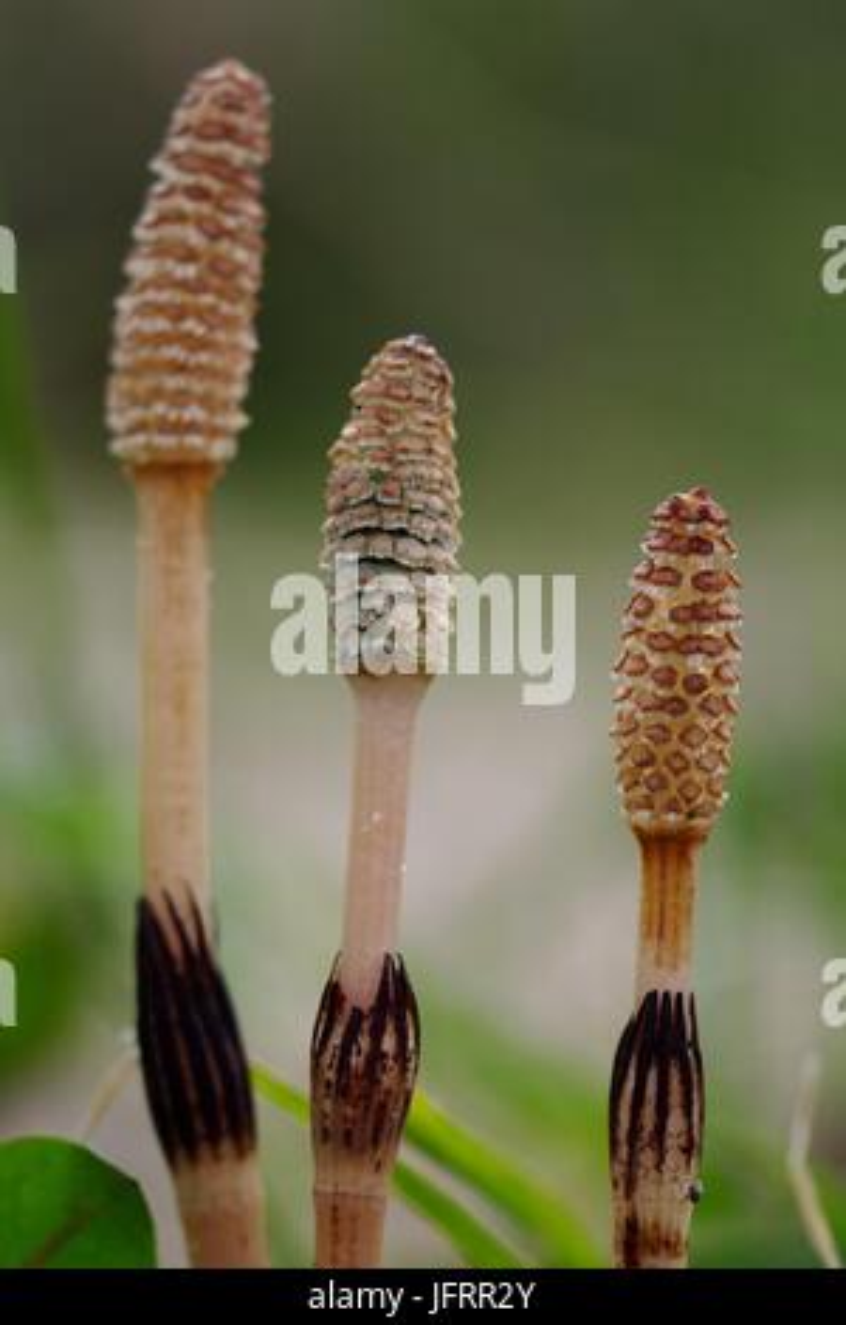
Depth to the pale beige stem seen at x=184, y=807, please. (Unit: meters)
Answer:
0.290 m
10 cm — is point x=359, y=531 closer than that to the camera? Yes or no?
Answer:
no
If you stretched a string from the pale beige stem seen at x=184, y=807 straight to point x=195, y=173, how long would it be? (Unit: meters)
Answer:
0.047 m
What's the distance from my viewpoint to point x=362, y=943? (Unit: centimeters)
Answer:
26.7 cm
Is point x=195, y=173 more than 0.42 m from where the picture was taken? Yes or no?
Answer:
no
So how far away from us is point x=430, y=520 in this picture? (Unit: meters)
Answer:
0.258 m
